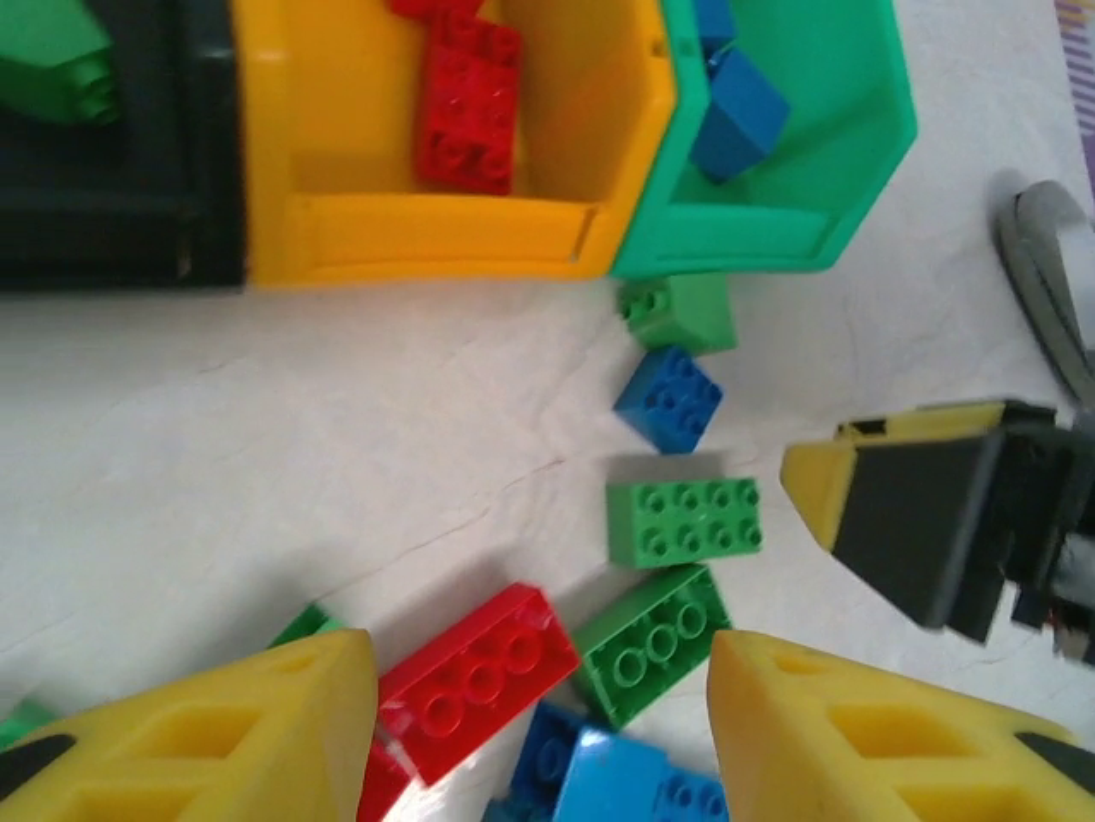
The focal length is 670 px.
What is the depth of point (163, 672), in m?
0.194
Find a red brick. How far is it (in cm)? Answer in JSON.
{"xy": [476, 675], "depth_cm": 21.9}
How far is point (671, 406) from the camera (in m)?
0.264
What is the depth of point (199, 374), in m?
0.207
